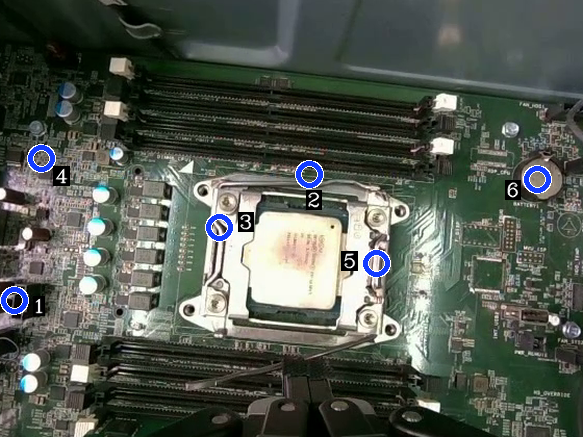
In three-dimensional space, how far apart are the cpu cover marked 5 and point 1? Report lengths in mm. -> My estimate is 161mm.
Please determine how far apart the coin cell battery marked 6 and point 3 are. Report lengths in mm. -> approx 153mm
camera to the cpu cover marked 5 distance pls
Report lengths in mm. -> Roughly 191mm.
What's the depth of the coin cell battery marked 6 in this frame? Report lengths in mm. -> Somewhere near 198mm.
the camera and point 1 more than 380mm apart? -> No
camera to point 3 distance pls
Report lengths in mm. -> Looks like 188mm.
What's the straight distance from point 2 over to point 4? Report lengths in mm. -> That's roughly 128mm.
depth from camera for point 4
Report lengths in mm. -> 192mm, roughly.
